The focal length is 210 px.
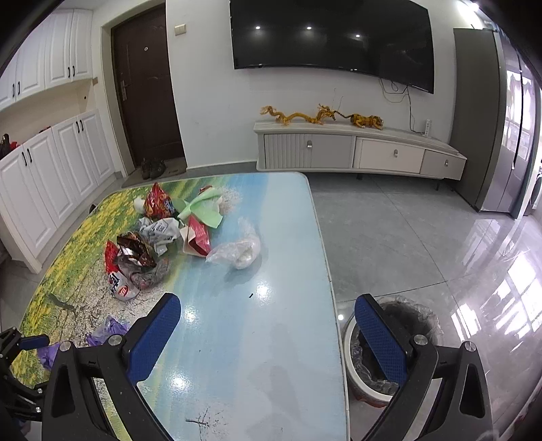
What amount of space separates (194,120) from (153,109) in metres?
0.918

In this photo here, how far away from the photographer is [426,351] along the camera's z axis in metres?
0.055

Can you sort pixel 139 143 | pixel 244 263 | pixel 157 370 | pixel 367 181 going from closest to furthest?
pixel 157 370 < pixel 244 263 < pixel 367 181 < pixel 139 143

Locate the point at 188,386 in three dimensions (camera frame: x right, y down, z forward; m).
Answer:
(-0.077, 0.146, 0.153)

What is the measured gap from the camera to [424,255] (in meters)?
0.849

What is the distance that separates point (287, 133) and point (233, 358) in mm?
1212

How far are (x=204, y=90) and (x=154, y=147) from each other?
3.832 ft

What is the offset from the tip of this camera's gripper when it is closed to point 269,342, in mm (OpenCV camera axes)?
(0, 70, 62)

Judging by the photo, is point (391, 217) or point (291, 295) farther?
point (391, 217)

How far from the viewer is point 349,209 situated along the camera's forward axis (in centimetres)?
116.5

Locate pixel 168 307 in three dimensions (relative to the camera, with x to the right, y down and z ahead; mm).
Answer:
(-51, 37, 95)

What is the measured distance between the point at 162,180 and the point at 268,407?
6.236ft

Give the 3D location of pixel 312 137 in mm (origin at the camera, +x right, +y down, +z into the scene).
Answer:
(274, -600, 1150)

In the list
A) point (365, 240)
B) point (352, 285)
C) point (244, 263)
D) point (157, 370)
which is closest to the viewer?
point (157, 370)

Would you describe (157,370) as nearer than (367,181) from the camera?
Yes

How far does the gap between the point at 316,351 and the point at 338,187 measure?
1.358 m

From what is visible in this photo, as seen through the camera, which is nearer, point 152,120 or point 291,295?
point 291,295

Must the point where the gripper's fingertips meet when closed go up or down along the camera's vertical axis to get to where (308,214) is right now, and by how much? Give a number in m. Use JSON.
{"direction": "up", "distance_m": 0.073}

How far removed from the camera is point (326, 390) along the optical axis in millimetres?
147

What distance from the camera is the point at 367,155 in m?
1.222

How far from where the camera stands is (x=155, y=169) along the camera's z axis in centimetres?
172.4

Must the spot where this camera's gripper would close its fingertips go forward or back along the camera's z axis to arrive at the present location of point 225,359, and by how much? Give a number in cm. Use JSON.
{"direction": "forward", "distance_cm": 4.9}

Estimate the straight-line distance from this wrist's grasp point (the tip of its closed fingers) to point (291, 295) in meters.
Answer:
0.111

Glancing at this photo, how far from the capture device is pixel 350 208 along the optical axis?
117.1 centimetres

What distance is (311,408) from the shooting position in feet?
0.444

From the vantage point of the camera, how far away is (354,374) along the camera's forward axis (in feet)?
0.991

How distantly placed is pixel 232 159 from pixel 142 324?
1.627m
